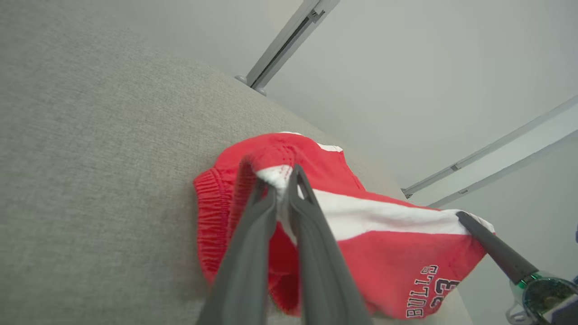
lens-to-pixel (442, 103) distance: 0.814 meters.
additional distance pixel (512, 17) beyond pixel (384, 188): 0.098 meters.
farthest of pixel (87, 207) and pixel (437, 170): Pixel (437, 170).
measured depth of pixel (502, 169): 1.037 meters.
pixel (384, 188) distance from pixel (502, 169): 0.994 meters.
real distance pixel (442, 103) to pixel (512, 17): 0.308 meters.
